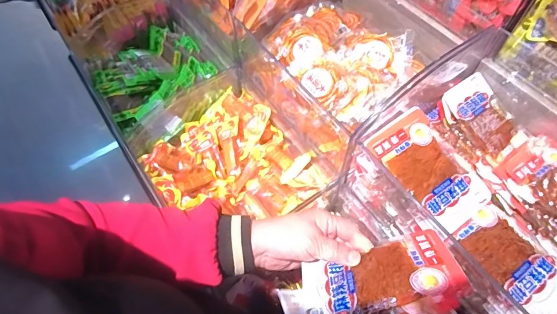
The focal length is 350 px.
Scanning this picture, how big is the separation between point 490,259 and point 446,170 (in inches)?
4.47

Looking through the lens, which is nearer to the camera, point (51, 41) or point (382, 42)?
point (382, 42)

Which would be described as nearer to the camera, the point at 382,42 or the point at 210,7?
the point at 382,42

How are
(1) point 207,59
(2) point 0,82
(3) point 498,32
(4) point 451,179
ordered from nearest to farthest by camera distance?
(4) point 451,179 < (3) point 498,32 < (1) point 207,59 < (2) point 0,82

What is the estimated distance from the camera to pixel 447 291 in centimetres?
29.1

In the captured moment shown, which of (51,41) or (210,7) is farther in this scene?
(51,41)

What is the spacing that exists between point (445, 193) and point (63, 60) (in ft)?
7.367

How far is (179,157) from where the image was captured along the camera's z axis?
2.166 feet

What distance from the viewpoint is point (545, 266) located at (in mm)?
382

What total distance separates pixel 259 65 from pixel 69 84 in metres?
1.827

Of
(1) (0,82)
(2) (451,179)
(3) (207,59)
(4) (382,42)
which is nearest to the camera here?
(2) (451,179)

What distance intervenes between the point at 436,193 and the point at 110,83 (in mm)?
744

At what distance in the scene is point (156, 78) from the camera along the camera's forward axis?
810 millimetres

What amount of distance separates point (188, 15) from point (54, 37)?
1.671 m

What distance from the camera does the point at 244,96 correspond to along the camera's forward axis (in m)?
0.712

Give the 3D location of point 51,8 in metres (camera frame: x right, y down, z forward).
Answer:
(-0.635, -0.416, 0.998)

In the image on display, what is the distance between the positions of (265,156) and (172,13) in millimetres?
471

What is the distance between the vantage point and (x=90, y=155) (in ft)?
6.881

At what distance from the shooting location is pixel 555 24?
40.9 cm

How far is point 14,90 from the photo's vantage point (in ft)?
6.587

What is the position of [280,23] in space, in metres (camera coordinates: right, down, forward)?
(0.004, -0.245, 0.640)

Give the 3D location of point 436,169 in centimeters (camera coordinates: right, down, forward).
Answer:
(20.1, 1.6, 43.7)

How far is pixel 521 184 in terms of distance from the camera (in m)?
0.449
